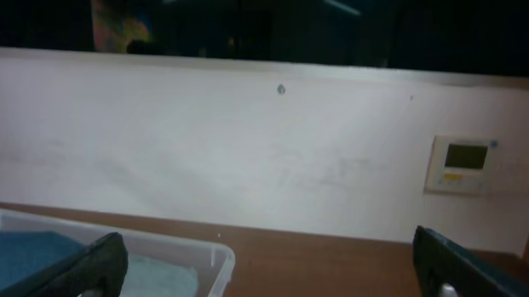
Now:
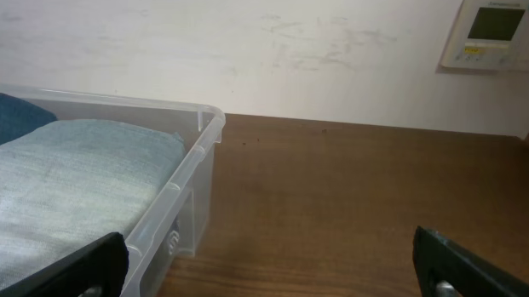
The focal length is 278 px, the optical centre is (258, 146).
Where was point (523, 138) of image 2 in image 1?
[521, 255]
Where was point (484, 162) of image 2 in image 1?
hidden
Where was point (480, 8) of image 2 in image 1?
[450, 145]
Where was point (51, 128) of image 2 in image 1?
hidden
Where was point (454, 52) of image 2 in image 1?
[436, 177]
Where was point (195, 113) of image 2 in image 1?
[209, 251]
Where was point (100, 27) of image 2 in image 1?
[130, 152]
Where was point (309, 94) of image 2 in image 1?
[310, 210]
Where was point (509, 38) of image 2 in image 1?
[481, 167]
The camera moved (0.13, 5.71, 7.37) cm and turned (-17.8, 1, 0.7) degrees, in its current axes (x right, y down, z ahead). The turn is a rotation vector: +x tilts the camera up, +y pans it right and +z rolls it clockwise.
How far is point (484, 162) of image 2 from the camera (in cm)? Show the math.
Same point in image 1: hidden, so can't triangulate
Estimated depth: about 51.0 cm
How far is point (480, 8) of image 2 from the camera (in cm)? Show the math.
Same point in image 1: (450, 145)
Lens distortion: small
Without the rotation = (450, 145) rotated by (17.8, -1, -0.7) degrees = (452, 54)
Disparity in y = 54 - 8 = 46 px
Pixels from centre = 54 - 146 = -92 px
Depth = (focal length * move down - pixels from centre * move ahead) / disparity = (278 * 5.71 - (-92) * 7.37) / 46 = (1587.38 - (-678.04)) / 46 = 2265.42 / 46 = 49.2 cm
